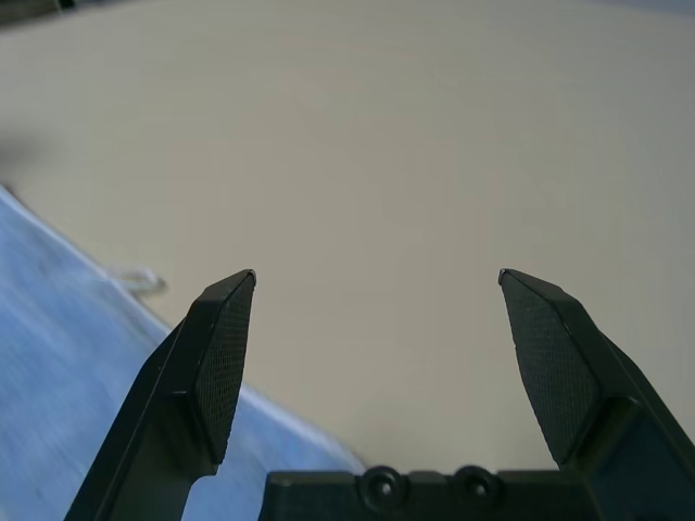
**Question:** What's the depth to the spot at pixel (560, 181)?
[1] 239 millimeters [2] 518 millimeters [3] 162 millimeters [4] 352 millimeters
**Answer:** [4]

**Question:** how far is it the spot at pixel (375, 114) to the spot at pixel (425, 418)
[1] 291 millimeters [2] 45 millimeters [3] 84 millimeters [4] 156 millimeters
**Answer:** [1]

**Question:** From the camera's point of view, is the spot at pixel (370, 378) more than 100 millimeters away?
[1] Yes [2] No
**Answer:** [1]

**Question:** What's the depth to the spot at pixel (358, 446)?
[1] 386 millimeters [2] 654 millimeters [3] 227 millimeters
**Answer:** [3]

